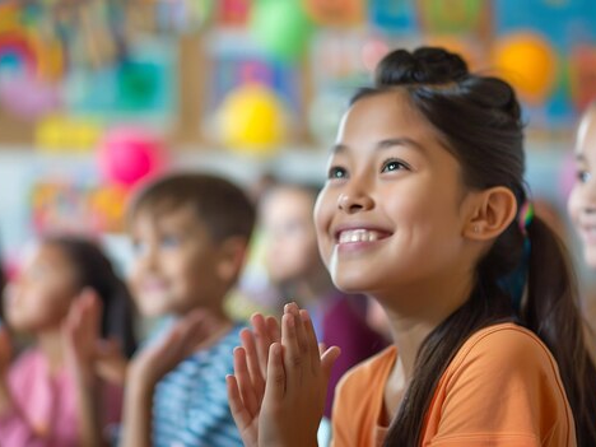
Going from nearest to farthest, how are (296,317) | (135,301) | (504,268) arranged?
(296,317)
(504,268)
(135,301)

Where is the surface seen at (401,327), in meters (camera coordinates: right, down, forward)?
(0.11, 0.11, 1.08)

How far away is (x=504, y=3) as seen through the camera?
401 cm

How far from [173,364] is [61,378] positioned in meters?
0.62

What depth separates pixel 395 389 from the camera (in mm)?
1115

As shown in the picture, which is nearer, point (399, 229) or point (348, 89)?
point (399, 229)

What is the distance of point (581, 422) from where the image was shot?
1072 mm

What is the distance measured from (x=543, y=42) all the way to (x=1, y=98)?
6.77ft

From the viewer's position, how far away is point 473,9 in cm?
391

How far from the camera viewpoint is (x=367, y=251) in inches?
40.0

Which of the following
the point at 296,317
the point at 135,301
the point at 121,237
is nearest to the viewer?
the point at 296,317

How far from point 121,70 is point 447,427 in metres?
2.93

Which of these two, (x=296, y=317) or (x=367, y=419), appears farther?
(x=367, y=419)

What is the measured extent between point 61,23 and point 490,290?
284cm

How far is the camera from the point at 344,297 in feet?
6.67

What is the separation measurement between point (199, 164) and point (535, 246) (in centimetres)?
269

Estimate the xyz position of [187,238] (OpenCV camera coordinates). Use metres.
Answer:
(-0.18, 0.03, 1.65)

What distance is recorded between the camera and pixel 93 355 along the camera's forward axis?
66.4 inches

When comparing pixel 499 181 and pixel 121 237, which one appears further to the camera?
pixel 121 237

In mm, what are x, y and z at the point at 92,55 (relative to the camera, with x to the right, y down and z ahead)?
(-741, -606, 3615)

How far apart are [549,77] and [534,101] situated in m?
0.11

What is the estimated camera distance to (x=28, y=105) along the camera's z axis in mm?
3594

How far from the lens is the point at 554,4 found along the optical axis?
13.2 ft
